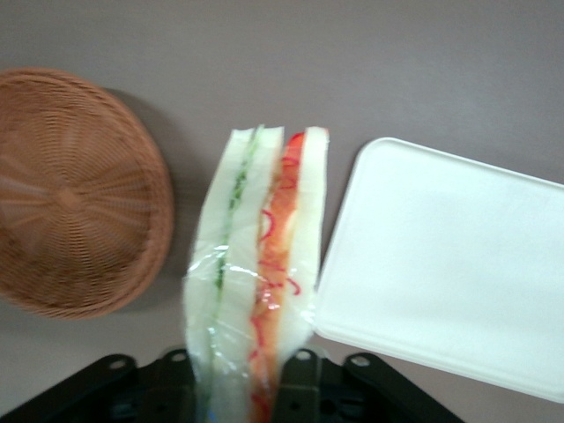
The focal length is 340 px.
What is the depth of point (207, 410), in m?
0.111
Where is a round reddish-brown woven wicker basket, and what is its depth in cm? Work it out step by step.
Location: (86, 193)
Opposite edges: (86, 81), (86, 316)
Apparent size = 316 - 81 = 235 px
Actual size ≈ 27.6 cm
Depth = focal length × actual size / apparent size = 340 × 27.6 / 235 = 39.9 cm
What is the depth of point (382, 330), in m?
0.451
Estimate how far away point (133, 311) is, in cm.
47.7
